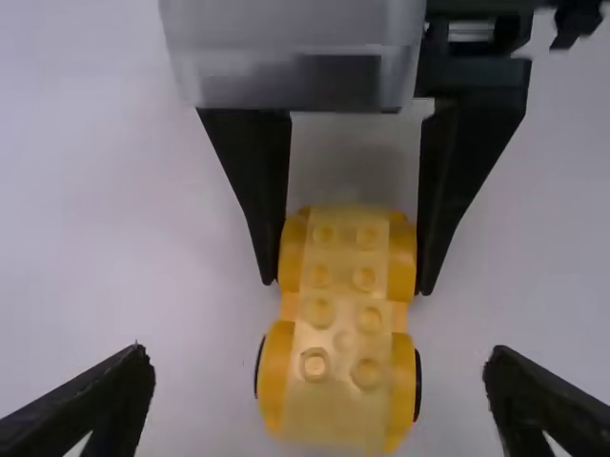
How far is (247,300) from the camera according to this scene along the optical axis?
176 millimetres

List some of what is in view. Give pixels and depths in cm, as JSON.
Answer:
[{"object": "car", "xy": [343, 315], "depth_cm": 13.1}]

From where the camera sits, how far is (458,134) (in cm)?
11.3

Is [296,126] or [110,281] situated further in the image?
[296,126]

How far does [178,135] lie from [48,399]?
0.593ft

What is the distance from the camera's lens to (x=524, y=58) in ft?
0.339

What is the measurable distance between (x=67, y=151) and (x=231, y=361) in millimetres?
165

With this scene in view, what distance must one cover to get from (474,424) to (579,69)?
205 millimetres

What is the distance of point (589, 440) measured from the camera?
60 mm

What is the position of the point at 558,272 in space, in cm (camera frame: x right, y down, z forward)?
(11.2, 1.9, 16.8)

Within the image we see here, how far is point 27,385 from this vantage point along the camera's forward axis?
0.168m

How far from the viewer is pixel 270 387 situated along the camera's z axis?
0.415ft

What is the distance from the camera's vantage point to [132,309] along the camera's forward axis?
7.03 inches

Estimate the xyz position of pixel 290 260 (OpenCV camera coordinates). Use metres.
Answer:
(-0.009, 0.011, 0.148)

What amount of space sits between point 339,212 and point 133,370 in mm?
91

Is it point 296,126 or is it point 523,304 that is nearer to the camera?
point 523,304

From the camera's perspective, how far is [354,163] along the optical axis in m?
0.202

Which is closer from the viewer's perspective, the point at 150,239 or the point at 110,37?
the point at 150,239
